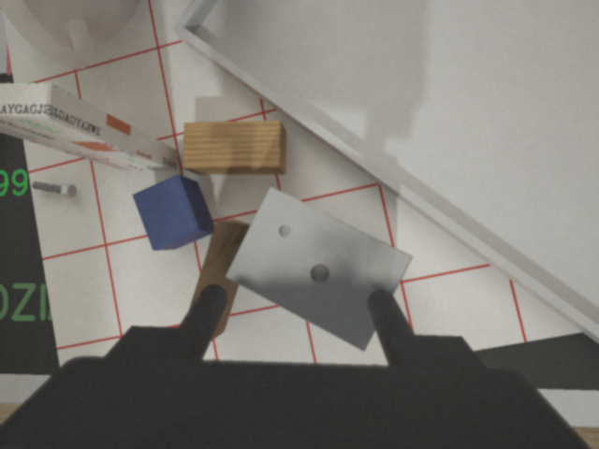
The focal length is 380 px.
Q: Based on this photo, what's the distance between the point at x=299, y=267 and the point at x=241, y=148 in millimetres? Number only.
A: 78
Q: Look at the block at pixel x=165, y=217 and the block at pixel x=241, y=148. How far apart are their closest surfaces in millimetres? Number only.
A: 4
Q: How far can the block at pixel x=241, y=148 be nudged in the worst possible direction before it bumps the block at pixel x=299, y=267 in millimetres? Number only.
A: 14
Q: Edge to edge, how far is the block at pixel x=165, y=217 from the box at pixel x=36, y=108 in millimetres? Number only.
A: 11
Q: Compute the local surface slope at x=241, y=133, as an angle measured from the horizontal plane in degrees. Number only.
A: 0
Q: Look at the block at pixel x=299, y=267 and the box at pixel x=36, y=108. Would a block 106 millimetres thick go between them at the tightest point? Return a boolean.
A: false
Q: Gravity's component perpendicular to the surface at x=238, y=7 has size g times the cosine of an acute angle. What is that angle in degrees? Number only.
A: 0
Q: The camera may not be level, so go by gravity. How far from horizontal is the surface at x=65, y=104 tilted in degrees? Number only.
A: 90
